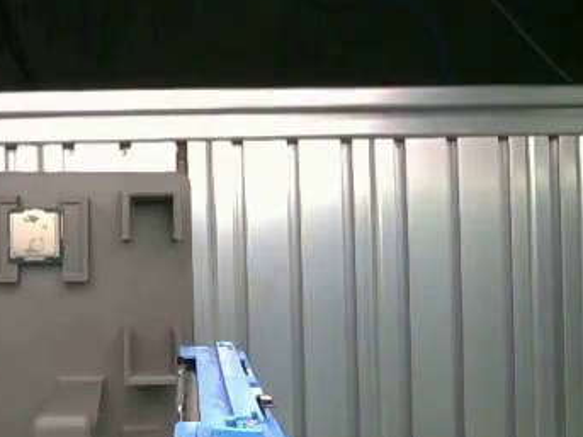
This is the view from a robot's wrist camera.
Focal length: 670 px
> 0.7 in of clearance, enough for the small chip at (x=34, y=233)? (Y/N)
N
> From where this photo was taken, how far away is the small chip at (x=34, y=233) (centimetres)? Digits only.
44.9
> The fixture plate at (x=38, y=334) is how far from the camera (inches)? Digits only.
18.1
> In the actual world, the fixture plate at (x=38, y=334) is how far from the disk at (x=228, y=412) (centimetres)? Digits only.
31.6
